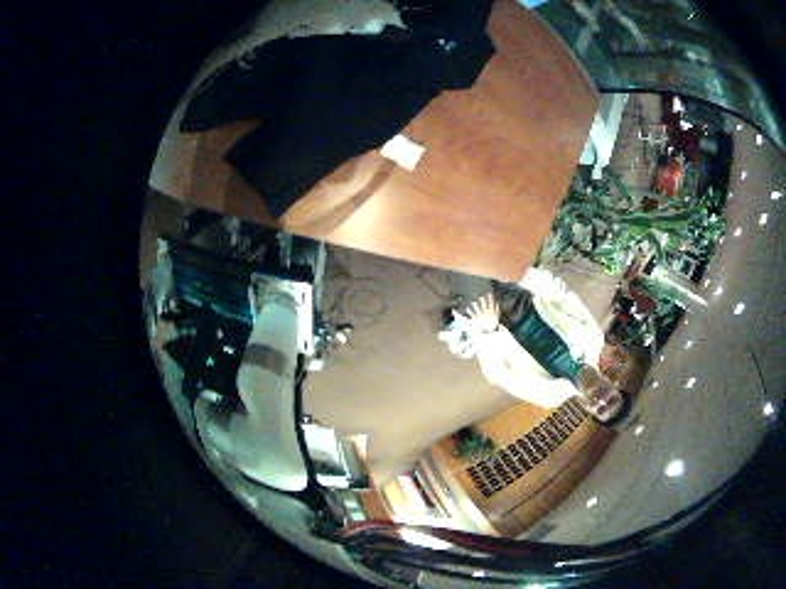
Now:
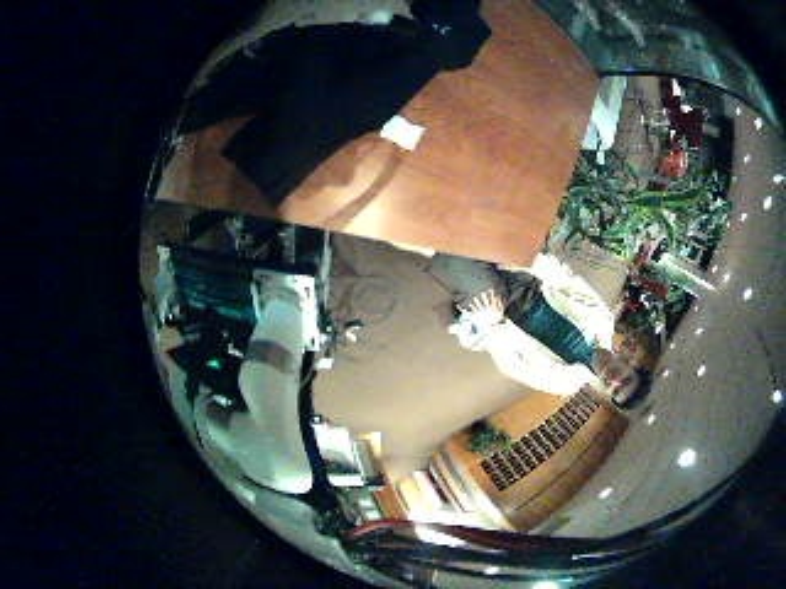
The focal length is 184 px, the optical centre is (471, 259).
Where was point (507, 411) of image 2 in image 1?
[494, 418]
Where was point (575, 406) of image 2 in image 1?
[563, 415]
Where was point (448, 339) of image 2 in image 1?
[437, 346]
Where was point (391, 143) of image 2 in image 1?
[392, 161]
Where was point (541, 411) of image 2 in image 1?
[528, 420]
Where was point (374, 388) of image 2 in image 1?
[362, 391]
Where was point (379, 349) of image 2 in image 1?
[369, 352]
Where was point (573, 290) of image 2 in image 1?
[563, 304]
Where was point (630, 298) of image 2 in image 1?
[620, 310]
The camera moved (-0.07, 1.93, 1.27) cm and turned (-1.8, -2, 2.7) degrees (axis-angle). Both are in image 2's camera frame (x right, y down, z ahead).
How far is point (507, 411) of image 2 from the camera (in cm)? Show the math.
Match in image 1: (494, 418)
Lens distortion: too large to triangulate
Estimated depth ≈ 353.6 cm
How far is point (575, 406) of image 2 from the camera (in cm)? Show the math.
Match in image 1: (563, 415)
Lens distortion: too large to triangulate
Estimated depth ≈ 357.0 cm
